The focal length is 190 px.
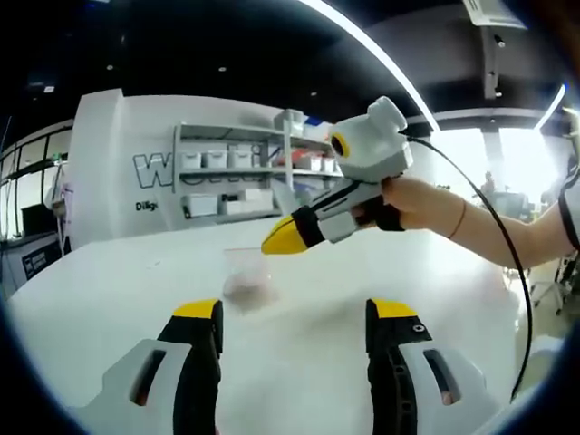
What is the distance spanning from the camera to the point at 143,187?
82.58 inches

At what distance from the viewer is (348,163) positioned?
0.618 feet

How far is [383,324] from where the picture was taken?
7.4 cm

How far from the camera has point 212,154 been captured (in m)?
2.28

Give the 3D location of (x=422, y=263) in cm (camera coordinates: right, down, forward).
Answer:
(27.5, 9.5, 34.1)

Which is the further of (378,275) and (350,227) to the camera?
(378,275)

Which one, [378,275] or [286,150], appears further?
[286,150]

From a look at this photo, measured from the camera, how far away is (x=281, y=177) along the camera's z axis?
3.29 metres

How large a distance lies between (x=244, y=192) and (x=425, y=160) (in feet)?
14.75

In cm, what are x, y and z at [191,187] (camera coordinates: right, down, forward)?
(-152.1, -46.9, 255.9)

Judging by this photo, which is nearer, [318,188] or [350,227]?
[350,227]

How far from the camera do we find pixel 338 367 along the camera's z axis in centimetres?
13.0

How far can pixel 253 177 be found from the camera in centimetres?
316.0

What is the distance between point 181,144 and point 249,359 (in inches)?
118.47

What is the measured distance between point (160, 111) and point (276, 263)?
124.71 inches

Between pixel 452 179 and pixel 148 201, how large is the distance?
236.35 inches

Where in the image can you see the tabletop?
[109,290]

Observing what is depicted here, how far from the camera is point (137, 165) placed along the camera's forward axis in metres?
2.00
